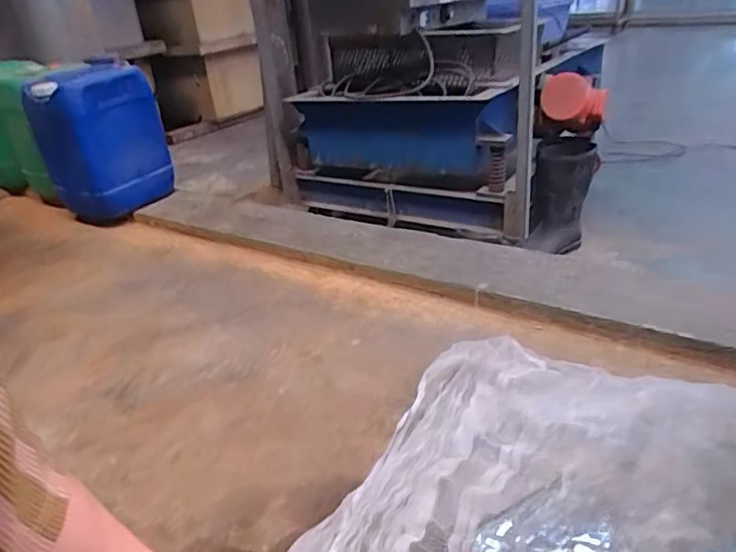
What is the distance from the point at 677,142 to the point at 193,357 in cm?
222.8

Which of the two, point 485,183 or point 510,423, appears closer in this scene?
point 510,423

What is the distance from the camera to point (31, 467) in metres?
0.23

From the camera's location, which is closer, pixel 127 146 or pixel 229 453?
pixel 229 453

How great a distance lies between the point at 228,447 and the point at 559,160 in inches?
44.66

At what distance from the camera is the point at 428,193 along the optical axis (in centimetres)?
158.9

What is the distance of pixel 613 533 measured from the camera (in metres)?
0.55

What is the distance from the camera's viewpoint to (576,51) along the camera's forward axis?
185.7cm

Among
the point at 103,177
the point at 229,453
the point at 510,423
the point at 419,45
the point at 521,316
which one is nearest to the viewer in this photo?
the point at 510,423

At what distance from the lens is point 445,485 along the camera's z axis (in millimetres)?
502

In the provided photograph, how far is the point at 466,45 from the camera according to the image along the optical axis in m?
1.50

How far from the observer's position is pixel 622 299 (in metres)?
1.12

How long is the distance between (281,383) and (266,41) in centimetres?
115.6

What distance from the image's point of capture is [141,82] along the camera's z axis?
5.456ft

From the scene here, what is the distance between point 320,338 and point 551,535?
0.64 meters

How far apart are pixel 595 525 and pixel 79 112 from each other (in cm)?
154.3

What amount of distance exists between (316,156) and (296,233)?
1.052ft

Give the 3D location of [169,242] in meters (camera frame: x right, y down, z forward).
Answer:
(-0.549, -0.091, 1.573)

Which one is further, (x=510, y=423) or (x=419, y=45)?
(x=419, y=45)

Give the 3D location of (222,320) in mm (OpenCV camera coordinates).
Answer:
(-308, 95, 1207)

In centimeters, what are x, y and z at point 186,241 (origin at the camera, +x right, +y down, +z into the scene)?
(-50.5, -9.5, 158.9)

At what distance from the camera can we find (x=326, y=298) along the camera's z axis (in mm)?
1239

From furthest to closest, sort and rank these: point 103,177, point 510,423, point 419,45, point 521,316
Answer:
point 103,177 → point 419,45 → point 521,316 → point 510,423
